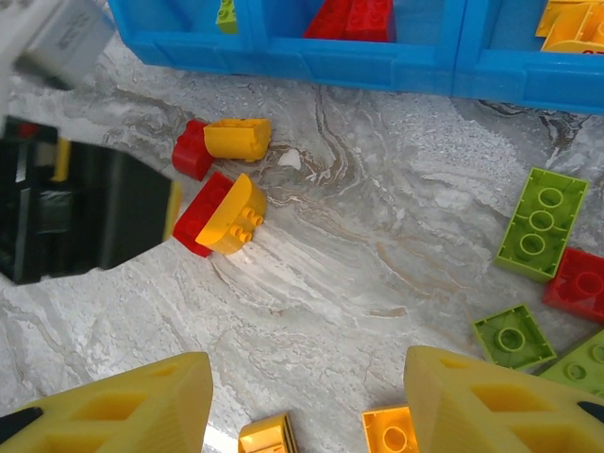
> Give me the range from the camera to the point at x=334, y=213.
About 0.285 m.
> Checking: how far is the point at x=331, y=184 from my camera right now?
0.294 m from the camera.
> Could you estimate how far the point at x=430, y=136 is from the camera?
That's 0.282 m.
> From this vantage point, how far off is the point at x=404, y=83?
Depth: 0.266 m.
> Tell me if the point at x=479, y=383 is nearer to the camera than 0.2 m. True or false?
True.
